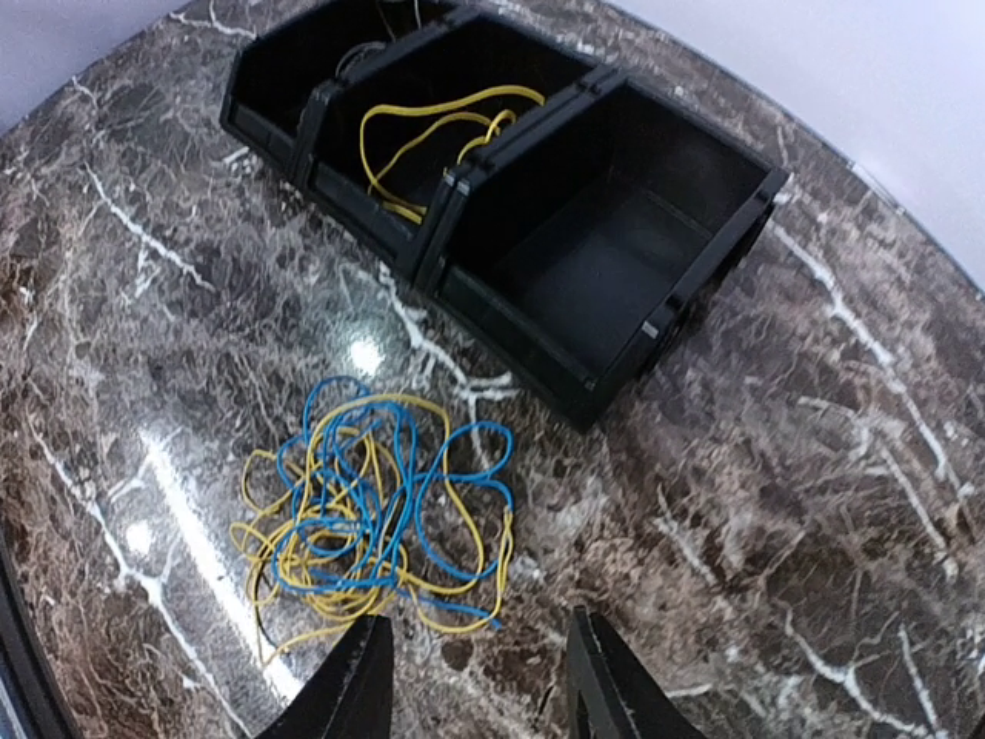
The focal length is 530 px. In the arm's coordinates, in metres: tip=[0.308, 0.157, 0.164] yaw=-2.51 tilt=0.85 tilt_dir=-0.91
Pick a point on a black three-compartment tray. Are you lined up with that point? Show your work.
Black three-compartment tray: pixel (576, 234)
Going straight down, the gripper lands at: (493, 605)
Gap right in the picture ≈ 0.055 m
Gap up in the picture ≈ 0.214 m
Picture right, in the arm's axes = (cos(yaw), sin(yaw)) = (cos(-2.51), sin(-2.51)) = (-0.807, -0.590)
Picture up, in the arm's axes = (-sin(yaw), cos(yaw)) = (0.590, -0.807)
Move = gap right * picture right + gap up * picture up = 0.055 * (-0.807, -0.590) + 0.214 * (0.590, -0.807) = (0.082, -0.205) m
Target = tip + move = (0.308, 0.157) + (0.082, -0.205) = (0.390, -0.048) m
Length of the move = sqrt(0.082^2 + (-0.205)^2) = 0.221 m
Lined up (within 0.02 m)? 0.221 >= 0.02, so no
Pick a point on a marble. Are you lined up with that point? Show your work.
Marble: pixel (767, 514)
Going straight down, the gripper lands at: (493, 605)
Gap right in the picture ≈ 0.149 m
Gap up in the picture ≈ 0.036 m
Picture right, in the arm's axes = (cos(yaw), sin(yaw)) = (cos(-2.51), sin(-2.51)) = (-0.807, -0.590)
Picture up, in the arm's axes = (-sin(yaw), cos(yaw)) = (0.590, -0.807)
Move = gap right * picture right + gap up * picture up = 0.149 * (-0.807, -0.590) + 0.036 * (0.590, -0.807) = (-0.099, -0.117) m
Target = tip + move = (0.308, 0.157) + (-0.099, -0.117) = (0.209, 0.040) m
Length of the move = sqrt((-0.099)^2 + (-0.117)^2) = 0.153 m
Lined up (within 0.02 m)? 0.153 >= 0.02, so no
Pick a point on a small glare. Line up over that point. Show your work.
Small glare: pixel (363, 353)
Going straight down, the gripper lands at: (493, 605)
Gap right in the picture ≈ -0.073 m
Gap up in the picture ≈ 0.138 m
Picture right, in the arm's axes = (cos(yaw), sin(yaw)) = (cos(-2.51), sin(-2.51)) = (-0.807, -0.590)
Picture up, in the arm's axes = (-sin(yaw), cos(yaw)) = (0.590, -0.807)
Move = gap right * picture right + gap up * picture up = -0.073 * (-0.807, -0.590) + 0.138 * (0.590, -0.807) = (0.140, -0.068) m
Target = tip + move = (0.308, 0.157) + (0.140, -0.068) = (0.448, 0.089) m
Length of the move = sqrt(0.140^2 + (-0.068)^2) = 0.156 m
Already lined up (within 0.02 m)? 0.156 >= 0.02, so no
